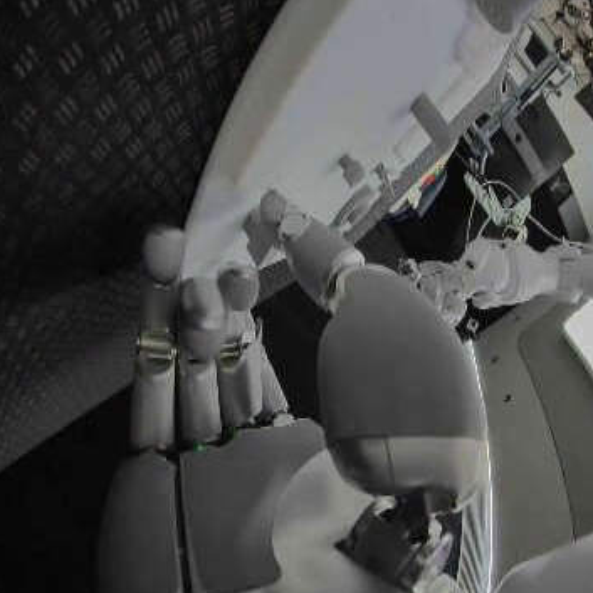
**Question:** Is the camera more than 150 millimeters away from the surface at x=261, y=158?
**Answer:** nope

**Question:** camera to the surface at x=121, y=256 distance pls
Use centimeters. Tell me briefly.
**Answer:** Seen from the camera, the surface at x=121, y=256 lies at a depth of 9.0 centimeters.

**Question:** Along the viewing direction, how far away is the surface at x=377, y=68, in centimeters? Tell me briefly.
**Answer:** The depth of the surface at x=377, y=68 is 7.4 centimeters.

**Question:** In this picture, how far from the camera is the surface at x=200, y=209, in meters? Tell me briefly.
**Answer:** The z-distance from the camera to the surface at x=200, y=209 is 0.100 meters.

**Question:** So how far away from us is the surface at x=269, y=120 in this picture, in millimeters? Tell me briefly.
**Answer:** The z-distance from the camera to the surface at x=269, y=120 is 68 millimeters.

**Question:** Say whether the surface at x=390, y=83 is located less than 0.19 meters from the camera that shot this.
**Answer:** yep

